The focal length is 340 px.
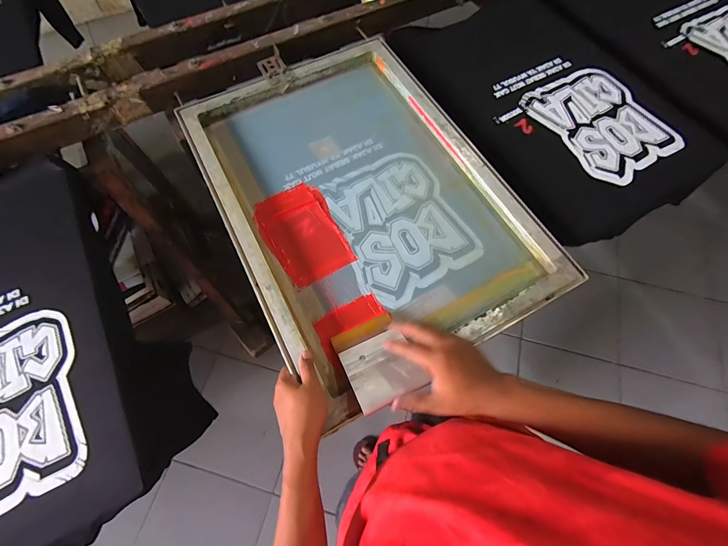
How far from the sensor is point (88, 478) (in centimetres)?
44.3

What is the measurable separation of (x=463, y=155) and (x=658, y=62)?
571mm

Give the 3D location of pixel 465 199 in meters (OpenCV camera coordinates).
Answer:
(0.186, -0.136, 0.630)

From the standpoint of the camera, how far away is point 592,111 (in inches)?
27.96

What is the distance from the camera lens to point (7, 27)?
0.84 metres

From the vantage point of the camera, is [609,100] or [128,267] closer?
[609,100]

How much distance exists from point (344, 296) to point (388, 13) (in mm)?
776

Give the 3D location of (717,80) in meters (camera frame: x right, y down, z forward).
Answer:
(0.799, -0.436, 0.776)

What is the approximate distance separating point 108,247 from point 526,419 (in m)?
1.22

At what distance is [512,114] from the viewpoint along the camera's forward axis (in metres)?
0.70

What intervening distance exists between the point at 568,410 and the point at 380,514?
22.2 centimetres

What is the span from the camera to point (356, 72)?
745mm

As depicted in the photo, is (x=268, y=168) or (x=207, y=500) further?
(x=207, y=500)

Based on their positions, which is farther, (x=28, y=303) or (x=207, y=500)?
(x=207, y=500)

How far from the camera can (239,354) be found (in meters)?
1.39

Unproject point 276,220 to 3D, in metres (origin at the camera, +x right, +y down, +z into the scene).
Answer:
(-0.154, -0.093, 0.604)

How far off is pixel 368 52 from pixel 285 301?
1.916 ft

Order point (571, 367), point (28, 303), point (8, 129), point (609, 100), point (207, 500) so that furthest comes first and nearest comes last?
point (571, 367) > point (207, 500) > point (609, 100) > point (8, 129) > point (28, 303)

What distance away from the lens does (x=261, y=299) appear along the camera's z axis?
0.53 m

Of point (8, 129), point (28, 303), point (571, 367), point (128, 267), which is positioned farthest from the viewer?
point (571, 367)

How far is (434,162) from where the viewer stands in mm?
658

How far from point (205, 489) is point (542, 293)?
51.60 inches

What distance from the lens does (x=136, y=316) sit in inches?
43.75
